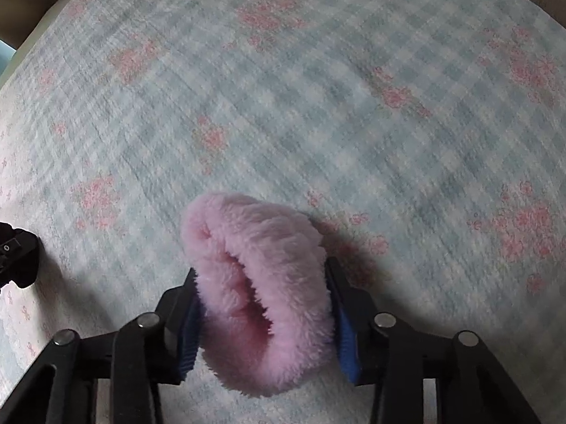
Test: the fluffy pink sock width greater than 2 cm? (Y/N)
Y.
